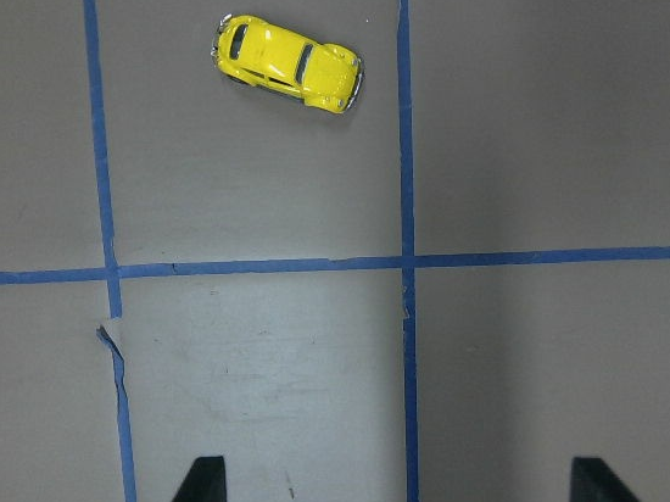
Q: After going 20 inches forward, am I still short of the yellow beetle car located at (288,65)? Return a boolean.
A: false
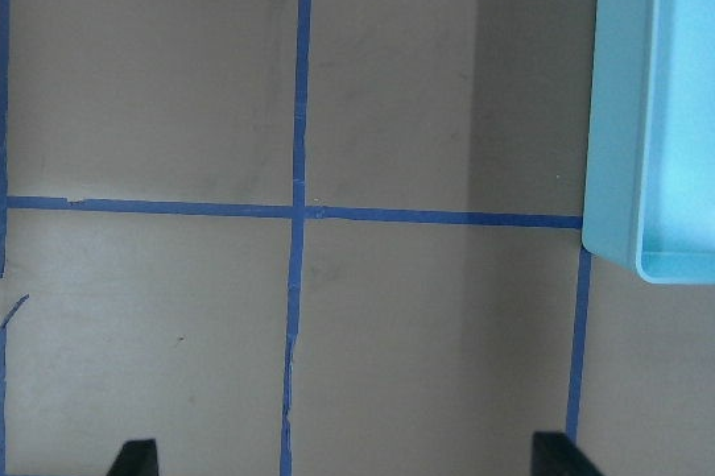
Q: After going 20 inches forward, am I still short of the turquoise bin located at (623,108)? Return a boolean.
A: false
